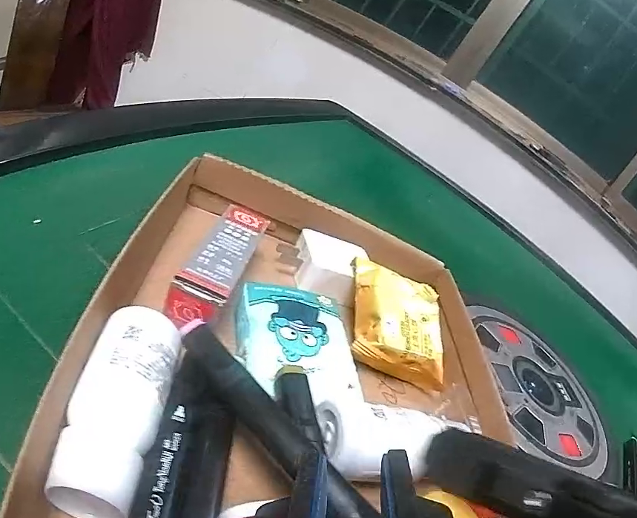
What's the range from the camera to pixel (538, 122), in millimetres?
1279

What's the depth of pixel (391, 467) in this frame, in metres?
0.10

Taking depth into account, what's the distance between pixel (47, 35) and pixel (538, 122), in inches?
53

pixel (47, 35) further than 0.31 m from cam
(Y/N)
Y

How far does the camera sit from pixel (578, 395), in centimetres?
37

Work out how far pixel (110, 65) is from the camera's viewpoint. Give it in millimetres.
889

